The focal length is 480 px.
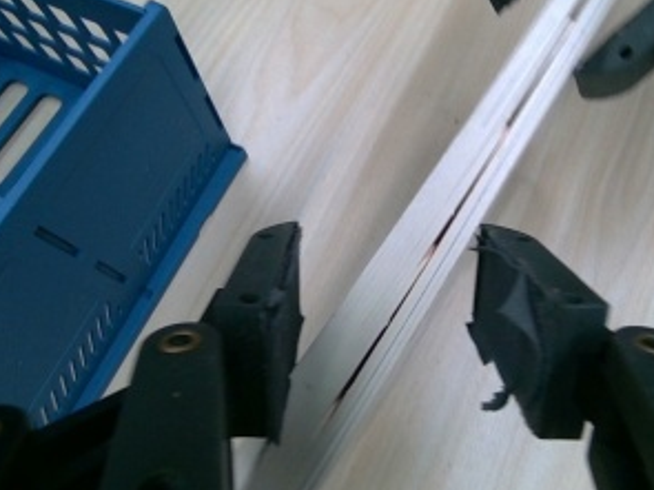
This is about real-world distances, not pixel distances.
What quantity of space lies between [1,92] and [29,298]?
174 mm

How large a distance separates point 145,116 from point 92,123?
0.083ft

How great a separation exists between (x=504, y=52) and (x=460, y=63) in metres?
0.026

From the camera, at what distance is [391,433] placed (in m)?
0.200

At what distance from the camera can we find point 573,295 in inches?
2.96

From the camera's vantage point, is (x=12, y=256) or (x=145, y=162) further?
(x=145, y=162)

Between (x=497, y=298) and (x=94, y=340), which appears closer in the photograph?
(x=497, y=298)

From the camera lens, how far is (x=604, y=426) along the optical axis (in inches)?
2.70

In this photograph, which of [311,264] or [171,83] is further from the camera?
[311,264]

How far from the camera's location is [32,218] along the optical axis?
0.489 feet

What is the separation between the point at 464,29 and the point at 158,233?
0.651ft

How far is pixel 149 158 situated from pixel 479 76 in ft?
0.575

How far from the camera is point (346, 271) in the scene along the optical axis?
0.225 metres

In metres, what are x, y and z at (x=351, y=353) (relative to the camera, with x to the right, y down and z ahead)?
(0.006, 0.025, 0.113)

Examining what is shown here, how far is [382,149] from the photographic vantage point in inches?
9.66

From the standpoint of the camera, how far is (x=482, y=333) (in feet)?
0.346

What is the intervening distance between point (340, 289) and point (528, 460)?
0.106 m

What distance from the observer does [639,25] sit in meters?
0.113

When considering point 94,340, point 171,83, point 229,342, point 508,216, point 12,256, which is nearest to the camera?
point 229,342

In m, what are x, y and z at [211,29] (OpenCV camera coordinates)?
(-0.067, -0.125, 0.281)

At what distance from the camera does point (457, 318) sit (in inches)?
8.41

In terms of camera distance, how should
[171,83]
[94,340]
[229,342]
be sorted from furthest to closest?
1. [94,340]
2. [171,83]
3. [229,342]

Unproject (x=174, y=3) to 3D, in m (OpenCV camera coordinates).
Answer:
(-0.091, -0.145, 0.290)
